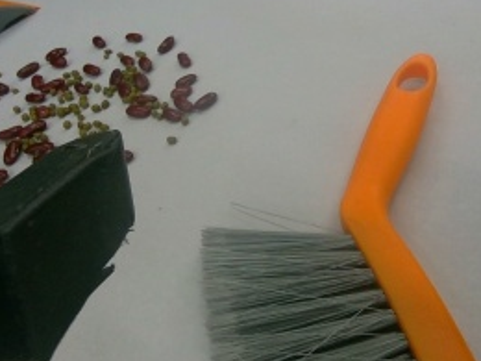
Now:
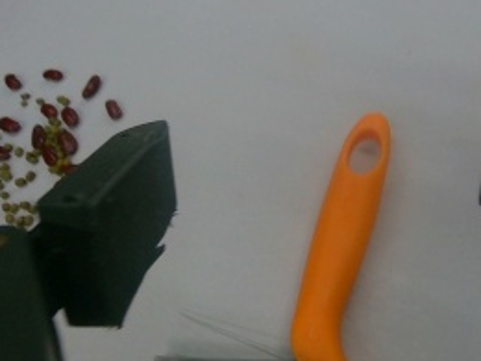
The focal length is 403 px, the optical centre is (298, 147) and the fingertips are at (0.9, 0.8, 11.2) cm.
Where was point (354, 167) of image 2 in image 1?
[404, 87]
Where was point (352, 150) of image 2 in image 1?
[401, 81]
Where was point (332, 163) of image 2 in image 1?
[383, 87]
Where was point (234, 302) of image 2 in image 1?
[283, 198]
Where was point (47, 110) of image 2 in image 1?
[125, 60]
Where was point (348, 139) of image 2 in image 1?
[399, 70]
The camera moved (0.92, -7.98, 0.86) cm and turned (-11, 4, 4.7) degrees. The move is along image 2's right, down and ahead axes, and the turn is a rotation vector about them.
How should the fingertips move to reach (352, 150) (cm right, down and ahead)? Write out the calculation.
Same point in image 1: (401, 81)
Lens distortion: small
Corrected for the turn = (401, 81) rotated by (11, -4, -4.7) degrees = (367, -8)
Disparity in y = -8 - 150 = -158 px
Pixels from centre = -8 - 147 = -155 px
Depth = (focal length * move down - pixels from centre * move ahead) / disparity = (403 * (-7.98) - (-155) * 0.86) / (-158) = (-3215.94 - (-133.3)) / (-158) = -3082.64 / (-158) = 19.5 cm
Right of the camera = (x - centre x) * depth / focal length = (352 - 298) * 19.5 / 403 = 2.6 cm
Down from the camera = (y - centre y) * depth / focal length = (150 - 147) * 19.5 / 403 = 0.1 cm
From the fingertips = (right, down, depth) - fingertips = (2.6, 0.1, 19.5) - (0.9, 0.8, 11.2) = (1.7, -0.7, 8.3) cm
Between the fingers? no
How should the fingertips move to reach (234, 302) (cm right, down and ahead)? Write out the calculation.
Same point in image 1: (283, 198)
Lens distortion: small
Corrected for the turn = (283, 198) rotated by (11, -4, -4.7) degrees = (256, 123)
Disparity in y = 123 - 302 = -179 px
Pixels from centre = 123 - 147 = -24 px
Depth = (focal length * move down - pixels from centre * move ahead) / disparity = (403 * (-7.98) - (-24) * 0.86) / (-179) = (-3215.94 - (-20.64)) / (-179) = -3195.3 / (-179) = 17.9 cm
Right of the camera = (x - centre x) * depth / focal length = (234 - 298) * 17.9 / 403 = -2.8 cm
Down from the camera = (y - centre y) * depth / focal length = (302 - 147) * 17.9 / 403 = 6.9 cm
From the fingertips = (right, down, depth) - fingertips = (-2.8, 6.9, 17.9) - (0.9, 0.8, 11.2) = (-3.7, 6.1, 6.7) cm
Between the fingers? no
